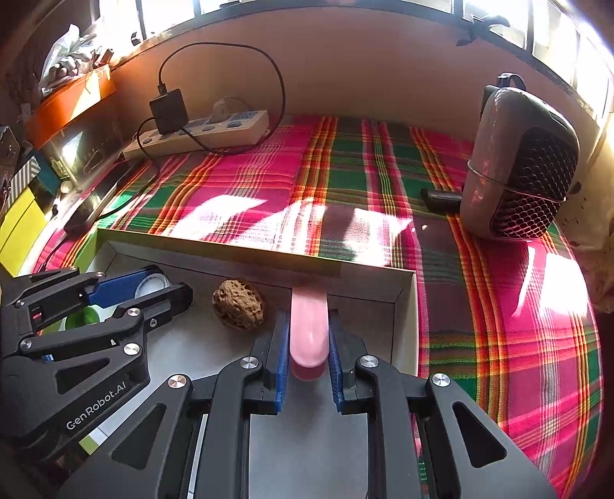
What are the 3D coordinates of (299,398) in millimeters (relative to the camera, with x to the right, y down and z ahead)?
(-3, 72, 106)

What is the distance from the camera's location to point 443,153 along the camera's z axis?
258 mm

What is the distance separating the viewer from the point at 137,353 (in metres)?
0.068

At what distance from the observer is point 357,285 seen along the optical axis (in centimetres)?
12.5

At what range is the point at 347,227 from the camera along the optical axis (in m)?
0.175

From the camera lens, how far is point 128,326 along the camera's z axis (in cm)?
8.1

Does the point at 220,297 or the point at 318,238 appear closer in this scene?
the point at 220,297

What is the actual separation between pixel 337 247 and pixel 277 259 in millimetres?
58

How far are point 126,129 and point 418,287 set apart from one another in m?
0.635

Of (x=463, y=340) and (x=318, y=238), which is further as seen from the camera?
(x=318, y=238)

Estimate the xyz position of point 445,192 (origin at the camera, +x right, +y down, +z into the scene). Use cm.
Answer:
(13.5, -6.2, 19.2)

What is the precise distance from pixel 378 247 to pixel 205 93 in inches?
15.90

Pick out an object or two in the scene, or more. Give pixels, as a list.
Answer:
- small grey heater (518, 169)

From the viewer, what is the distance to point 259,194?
0.208 meters

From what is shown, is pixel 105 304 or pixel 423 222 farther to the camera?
pixel 423 222

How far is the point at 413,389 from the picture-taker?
6.6 cm

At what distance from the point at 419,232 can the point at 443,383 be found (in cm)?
13.5

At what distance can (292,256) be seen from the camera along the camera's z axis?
4.61 inches
